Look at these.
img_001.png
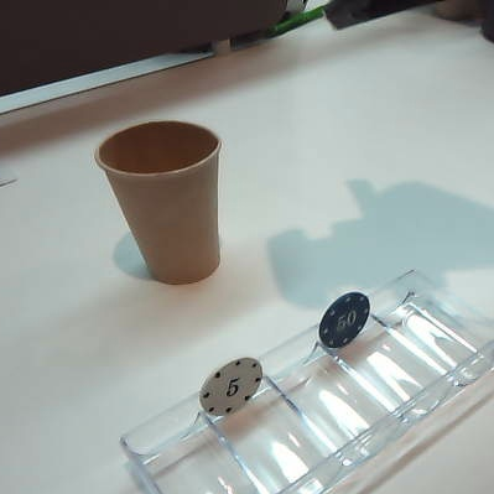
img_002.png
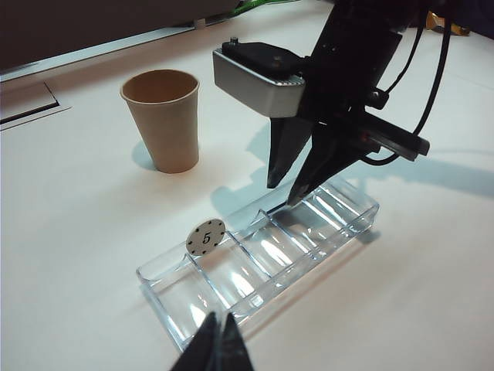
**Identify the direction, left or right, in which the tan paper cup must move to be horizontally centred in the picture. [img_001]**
right

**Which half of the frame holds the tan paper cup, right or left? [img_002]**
left

